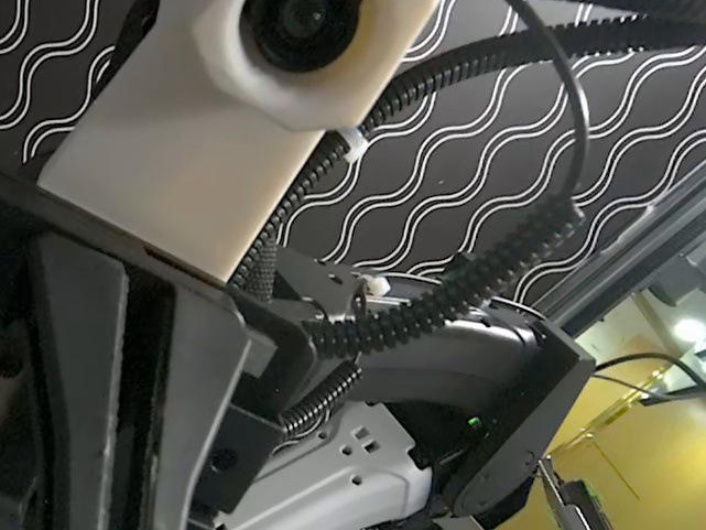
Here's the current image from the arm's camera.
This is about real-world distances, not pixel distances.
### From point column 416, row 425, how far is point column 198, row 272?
In the real scene, point column 416, row 425 and point column 198, row 272 are separated by 11.7 in, point to point.

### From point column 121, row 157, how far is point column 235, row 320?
In the real scene, point column 121, row 157 and point column 235, row 320 are separated by 1.8 in, point to point.

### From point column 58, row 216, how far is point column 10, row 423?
In the real scene, point column 58, row 216 and point column 10, row 423 are separated by 1.8 in, point to point.

